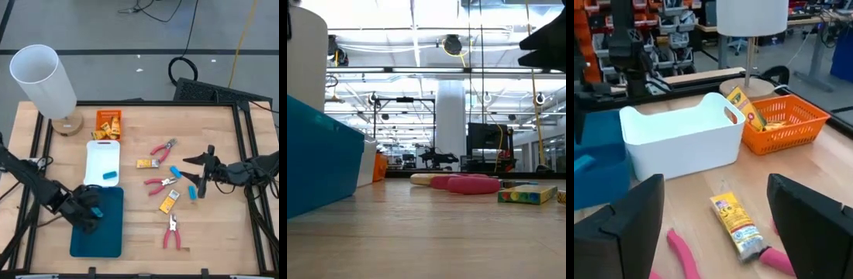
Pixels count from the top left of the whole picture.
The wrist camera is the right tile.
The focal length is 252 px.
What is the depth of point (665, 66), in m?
2.22
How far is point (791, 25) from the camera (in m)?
2.29
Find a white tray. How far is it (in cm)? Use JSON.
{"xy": [683, 139], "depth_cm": 37.1}
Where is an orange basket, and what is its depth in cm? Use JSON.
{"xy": [787, 116], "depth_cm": 54.0}
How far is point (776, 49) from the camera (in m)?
4.01
